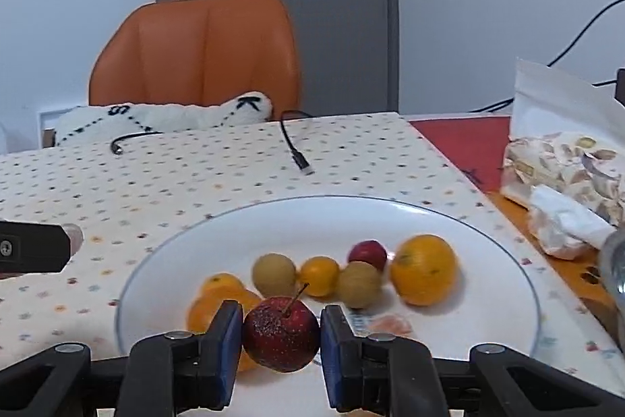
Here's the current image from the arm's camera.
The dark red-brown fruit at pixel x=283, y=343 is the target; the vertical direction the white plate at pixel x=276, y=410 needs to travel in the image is up.
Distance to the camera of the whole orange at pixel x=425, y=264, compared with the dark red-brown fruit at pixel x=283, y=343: farther.
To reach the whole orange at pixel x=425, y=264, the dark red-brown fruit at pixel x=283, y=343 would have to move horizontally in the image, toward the right.
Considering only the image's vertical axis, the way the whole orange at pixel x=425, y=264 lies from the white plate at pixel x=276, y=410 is up.
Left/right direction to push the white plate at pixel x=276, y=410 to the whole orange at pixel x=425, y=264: right.
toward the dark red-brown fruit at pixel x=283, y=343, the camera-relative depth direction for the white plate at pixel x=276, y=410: closer
